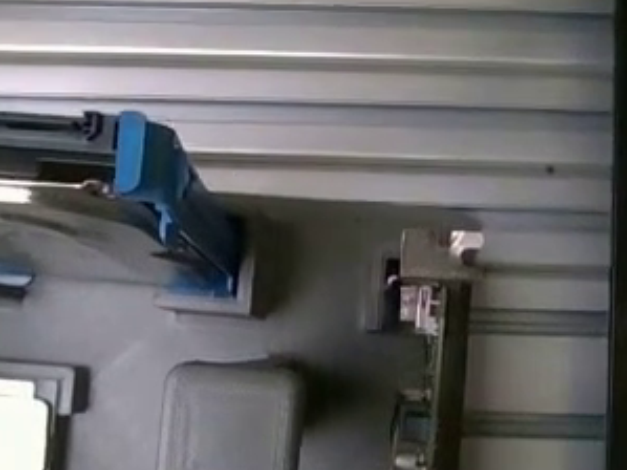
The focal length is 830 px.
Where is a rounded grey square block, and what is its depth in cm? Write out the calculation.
Position in the image: (231, 429)
Opposite edges: (159, 428), (301, 438)
Span in pixels = sqrt((301 - 159)**2 + (438 - 428)**2) = 142 px
Real span ~ 2.9 cm
Distance from the camera = focal length * real span / span in pixels = 830 * 2.9 / 142 = 17.0 cm
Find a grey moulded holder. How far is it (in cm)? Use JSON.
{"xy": [305, 326], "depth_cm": 30.9}
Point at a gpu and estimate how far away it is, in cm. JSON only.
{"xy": [428, 408], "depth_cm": 23.8}
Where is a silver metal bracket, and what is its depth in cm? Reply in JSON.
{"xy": [437, 252], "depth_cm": 19.0}
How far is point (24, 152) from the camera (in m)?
0.16
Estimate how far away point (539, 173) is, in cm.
31.6
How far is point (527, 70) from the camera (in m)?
0.32
